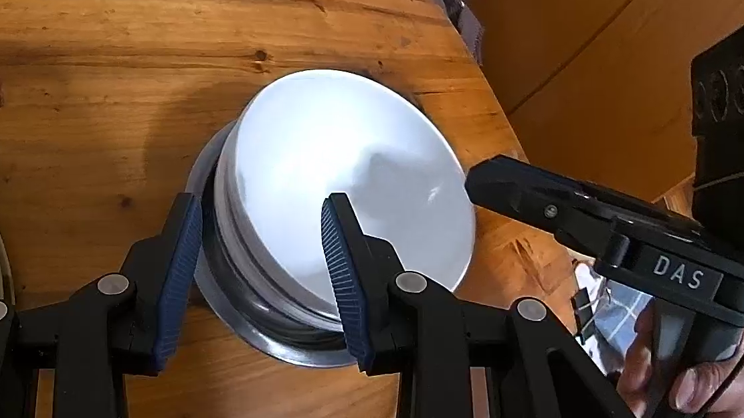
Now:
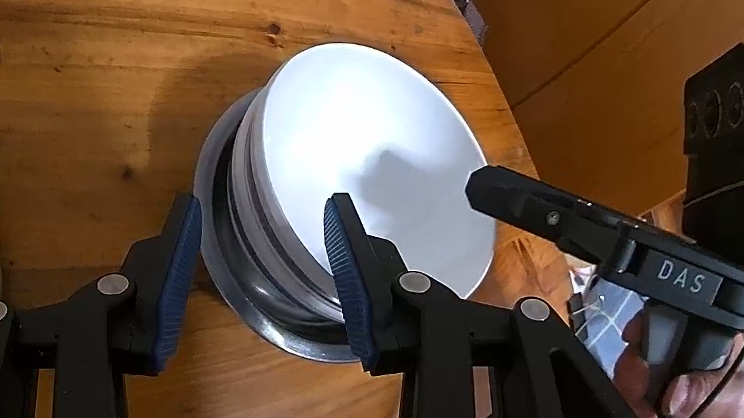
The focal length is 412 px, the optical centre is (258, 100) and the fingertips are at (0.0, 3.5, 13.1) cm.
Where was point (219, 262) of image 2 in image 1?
[205, 279]
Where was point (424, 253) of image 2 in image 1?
[416, 257]
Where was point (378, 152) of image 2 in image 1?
[368, 157]
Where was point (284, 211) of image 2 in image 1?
[262, 238]
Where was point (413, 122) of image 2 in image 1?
[392, 138]
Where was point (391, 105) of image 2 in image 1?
[369, 123]
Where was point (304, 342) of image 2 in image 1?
[298, 351]
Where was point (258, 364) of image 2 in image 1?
[254, 372]
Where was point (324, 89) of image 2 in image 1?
[296, 115]
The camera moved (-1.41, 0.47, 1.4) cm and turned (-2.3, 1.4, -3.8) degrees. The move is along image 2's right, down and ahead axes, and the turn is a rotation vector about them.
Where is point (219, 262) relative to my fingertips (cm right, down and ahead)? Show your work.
In image 1: (205, 279)
Lens distortion: too large to triangulate
Depth by eye ≈ 13.5 cm
Right of the camera ≈ -1.3 cm
Down from the camera ≈ 5.6 cm
From the fingertips = (right, down, depth) - fingertips = (-1.3, 5.6, 13.5) - (0.0, 3.5, 13.1) = (-1.3, 2.1, 0.4) cm
Between the fingers? no
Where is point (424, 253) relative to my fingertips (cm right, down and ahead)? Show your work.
In image 1: (416, 257)
Lens distortion: too large to triangulate
Depth by eye ≈ 15.0 cm
Right of the camera ≈ 6.8 cm
Down from the camera ≈ 6.2 cm
From the fingertips = (right, down, depth) - fingertips = (6.8, 6.2, 15.0) - (0.0, 3.5, 13.1) = (6.8, 2.7, 1.9) cm
Between the fingers? no
